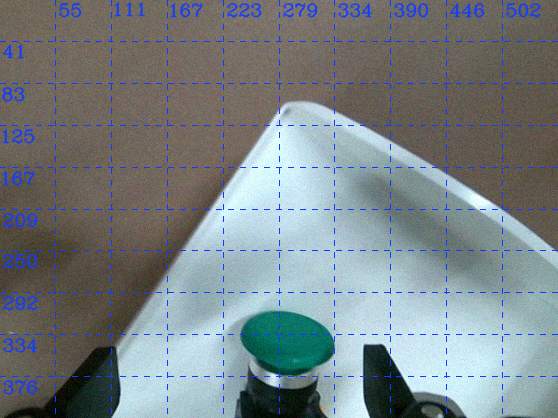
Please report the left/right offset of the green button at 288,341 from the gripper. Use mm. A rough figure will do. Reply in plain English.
For the fingers to line up with the green button at 288,341, the hand should shift 19mm to the right.
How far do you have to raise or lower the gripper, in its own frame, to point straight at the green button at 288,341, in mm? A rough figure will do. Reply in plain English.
In the gripper's frame, the green button at 288,341 sits relative to its pointing line, up or down, at 6mm up.
